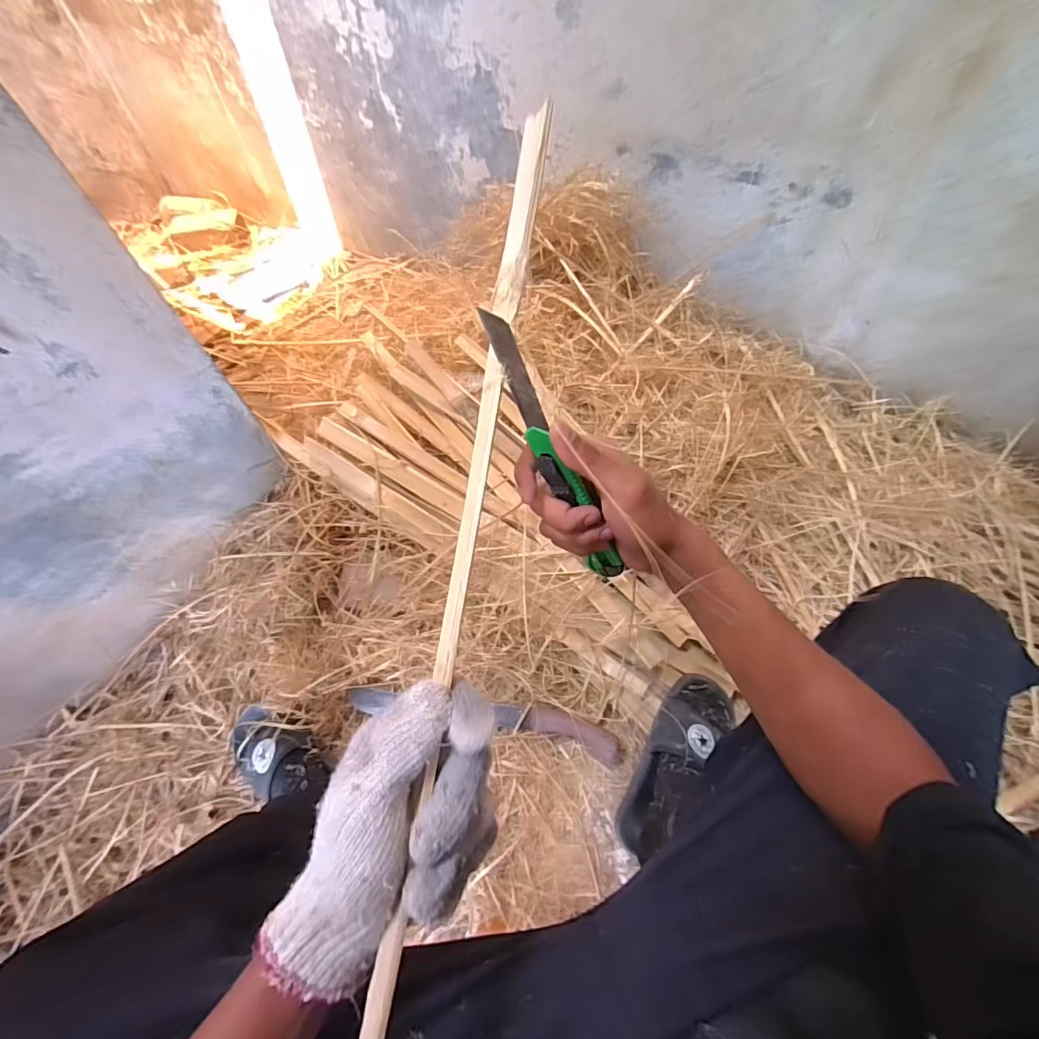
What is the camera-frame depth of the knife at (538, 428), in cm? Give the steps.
Opposite edges: (477, 308), (615, 576)
True size parallel to the image plane ≈ 19.1 cm
Size in pixels = √((615 - 477)² + (576 - 308)²) = 301 px
Focal length ≈ 490 px
Distance = focal length · true size / size in pixels = 490 · 19.1 / 301 = 31.1 cm
